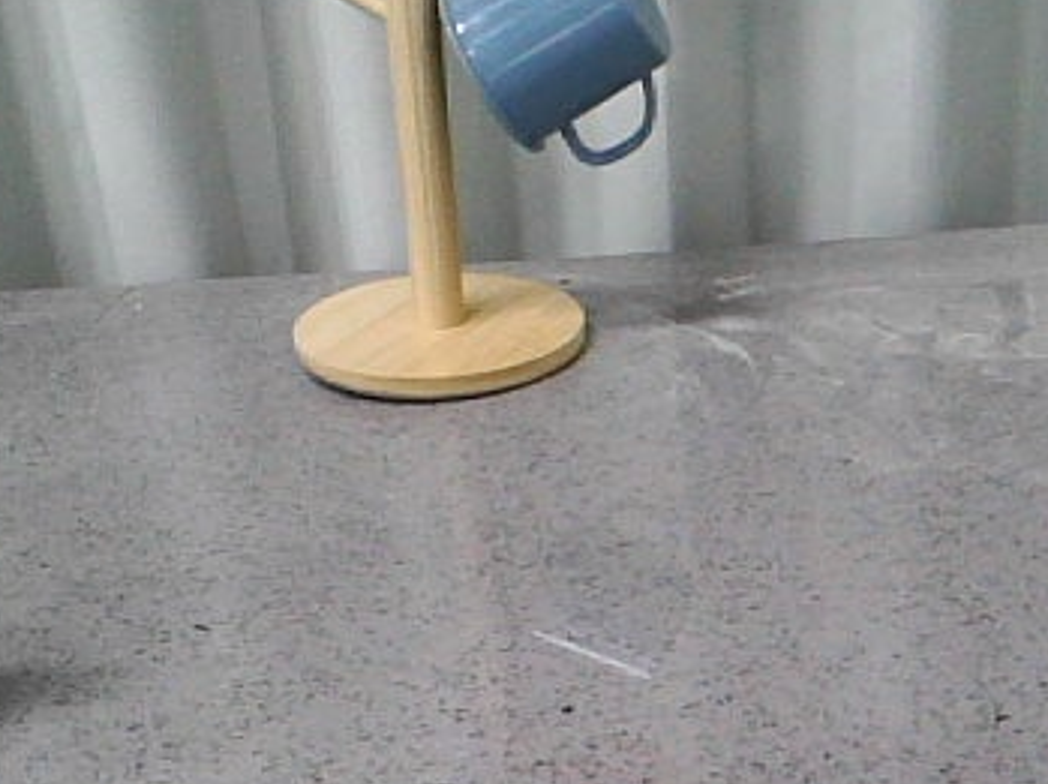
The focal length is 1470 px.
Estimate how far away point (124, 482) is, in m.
0.540
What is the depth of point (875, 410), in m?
0.561
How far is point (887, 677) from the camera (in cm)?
39.4
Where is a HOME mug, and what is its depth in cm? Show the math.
Pixel: (557, 25)
Endpoints: (487, 97), (657, 0)
Apparent span = √((657 - 487)² + (97 - 0)²) = 196 px
Actual span ≈ 8.0 cm
Distance from the camera = focal length · actual span / apparent span = 1470 · 8.0 / 196 = 60.0 cm
